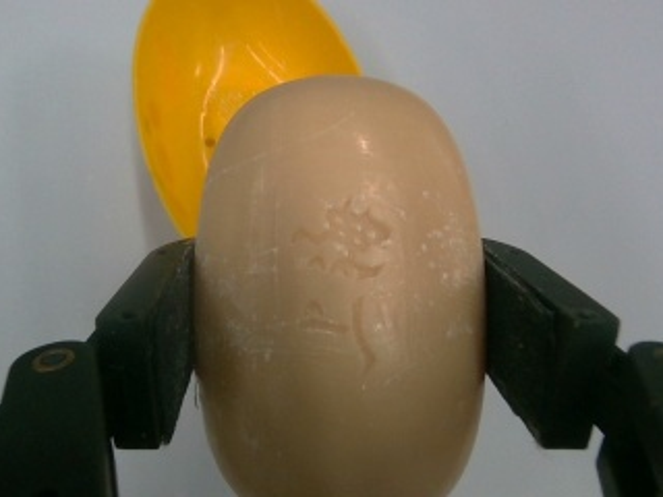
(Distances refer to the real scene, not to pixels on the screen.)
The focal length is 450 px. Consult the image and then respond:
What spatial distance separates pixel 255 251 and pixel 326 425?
0.094 ft

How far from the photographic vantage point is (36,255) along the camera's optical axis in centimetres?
17.8

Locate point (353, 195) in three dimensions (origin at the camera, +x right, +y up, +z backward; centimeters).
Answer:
(0.3, 0.8, -7.0)

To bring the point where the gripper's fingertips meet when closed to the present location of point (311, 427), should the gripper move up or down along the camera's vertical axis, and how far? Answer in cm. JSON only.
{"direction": "down", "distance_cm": 2.1}

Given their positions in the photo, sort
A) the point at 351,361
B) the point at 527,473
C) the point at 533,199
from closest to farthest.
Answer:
the point at 351,361 → the point at 527,473 → the point at 533,199

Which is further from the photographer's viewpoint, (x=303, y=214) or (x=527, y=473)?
(x=527, y=473)

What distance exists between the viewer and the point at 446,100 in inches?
8.58

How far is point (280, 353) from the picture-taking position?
2.70 inches

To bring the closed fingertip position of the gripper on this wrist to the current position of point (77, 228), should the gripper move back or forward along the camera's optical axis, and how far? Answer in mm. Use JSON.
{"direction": "forward", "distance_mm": 70}

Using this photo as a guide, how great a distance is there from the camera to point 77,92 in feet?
0.647

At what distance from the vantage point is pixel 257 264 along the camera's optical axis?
0.229 feet

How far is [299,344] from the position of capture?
0.224 ft

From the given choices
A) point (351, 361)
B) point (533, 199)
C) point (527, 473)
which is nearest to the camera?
point (351, 361)

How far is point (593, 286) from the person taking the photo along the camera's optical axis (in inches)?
7.97

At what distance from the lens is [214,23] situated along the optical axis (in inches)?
6.65

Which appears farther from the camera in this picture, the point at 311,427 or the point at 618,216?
the point at 618,216

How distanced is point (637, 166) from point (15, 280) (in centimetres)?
28.1

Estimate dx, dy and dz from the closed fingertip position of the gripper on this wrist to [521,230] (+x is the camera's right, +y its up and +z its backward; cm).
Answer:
(8.3, 1.4, -9.2)

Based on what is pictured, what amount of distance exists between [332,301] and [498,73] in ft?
0.655

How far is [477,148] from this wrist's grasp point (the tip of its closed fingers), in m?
0.132

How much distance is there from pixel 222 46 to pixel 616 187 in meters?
0.186

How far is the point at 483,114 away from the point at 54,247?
0.660 feet

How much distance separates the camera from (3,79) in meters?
0.194

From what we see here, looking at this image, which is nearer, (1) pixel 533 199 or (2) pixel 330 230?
(2) pixel 330 230

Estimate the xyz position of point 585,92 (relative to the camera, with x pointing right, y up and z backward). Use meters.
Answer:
(0.123, 0.076, -0.228)

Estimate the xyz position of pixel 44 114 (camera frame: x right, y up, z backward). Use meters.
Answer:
(-0.130, 0.060, -0.193)

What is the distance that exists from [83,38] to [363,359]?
0.713 feet
